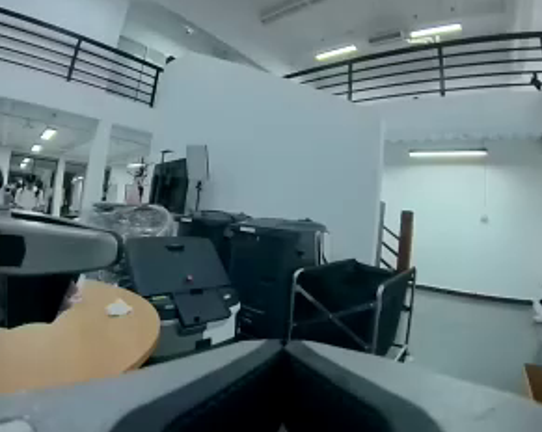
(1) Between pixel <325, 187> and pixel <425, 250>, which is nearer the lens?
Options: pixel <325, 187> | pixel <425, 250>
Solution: pixel <325, 187>
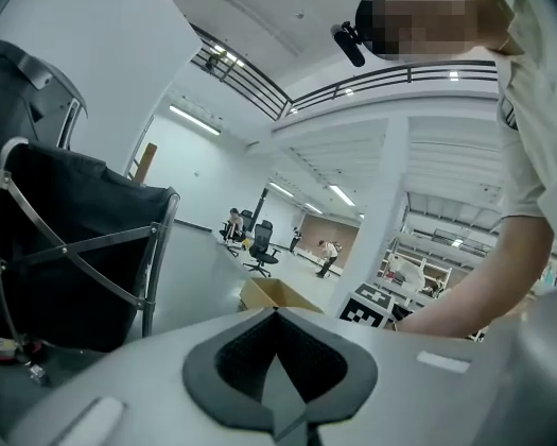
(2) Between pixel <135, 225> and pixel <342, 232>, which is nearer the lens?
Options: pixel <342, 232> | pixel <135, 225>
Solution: pixel <135, 225>
